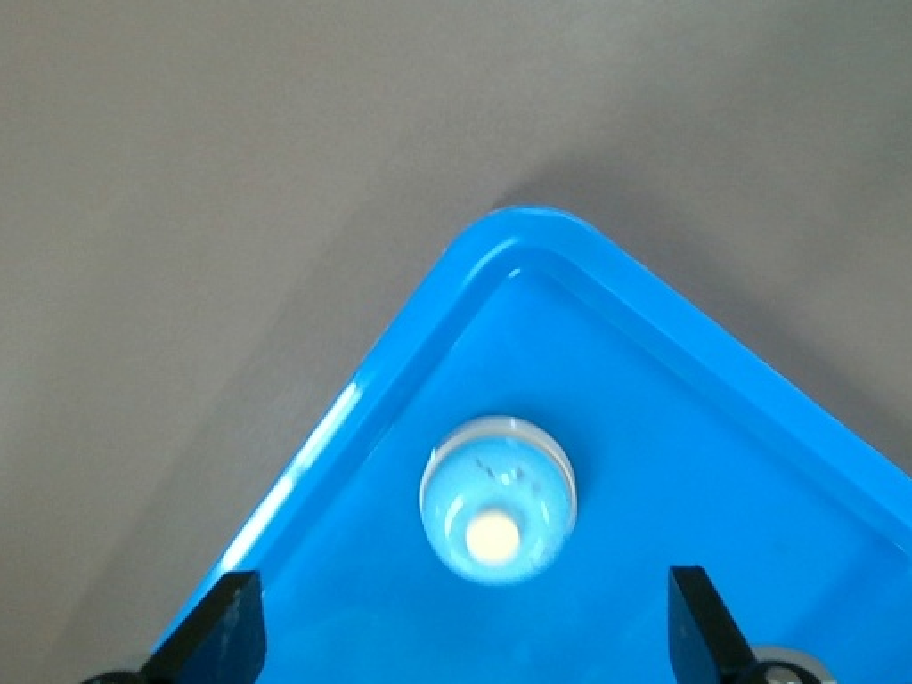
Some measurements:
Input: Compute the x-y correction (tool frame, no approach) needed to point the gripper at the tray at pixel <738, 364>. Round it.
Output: right: 0.09 metres, up: 0.04 metres
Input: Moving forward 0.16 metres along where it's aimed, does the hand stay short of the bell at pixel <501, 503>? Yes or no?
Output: no
